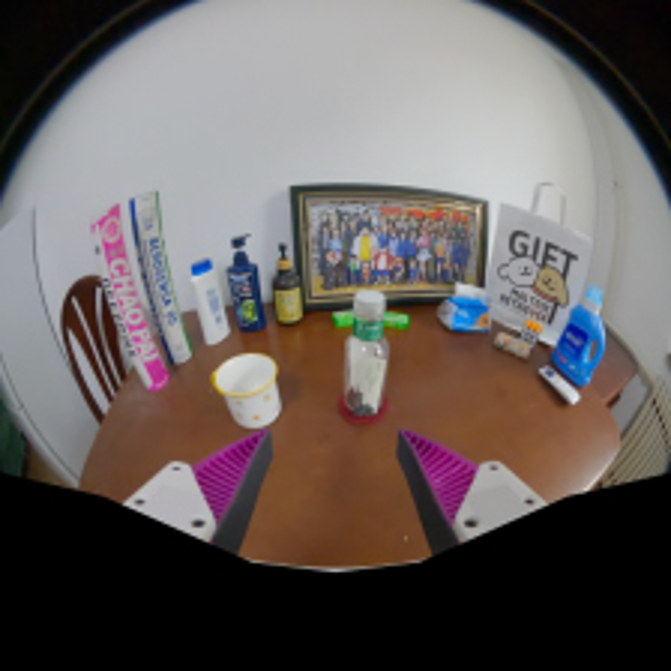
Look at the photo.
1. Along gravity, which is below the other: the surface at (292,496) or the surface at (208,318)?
The surface at (292,496)
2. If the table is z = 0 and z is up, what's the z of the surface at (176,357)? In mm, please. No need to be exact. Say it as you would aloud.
Twenty millimetres
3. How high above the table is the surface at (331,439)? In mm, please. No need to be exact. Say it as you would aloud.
Zero millimetres
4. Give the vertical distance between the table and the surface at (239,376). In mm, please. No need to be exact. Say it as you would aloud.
Sixty-one millimetres
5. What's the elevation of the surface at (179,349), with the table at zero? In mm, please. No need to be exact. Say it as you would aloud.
Thirty-six millimetres
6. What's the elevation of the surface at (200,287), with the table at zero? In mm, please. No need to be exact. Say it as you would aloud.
One hundred fifty-two millimetres
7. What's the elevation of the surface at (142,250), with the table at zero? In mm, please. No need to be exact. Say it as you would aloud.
Two hundred seventy-five millimetres
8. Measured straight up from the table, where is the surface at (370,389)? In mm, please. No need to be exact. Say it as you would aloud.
Eighty millimetres
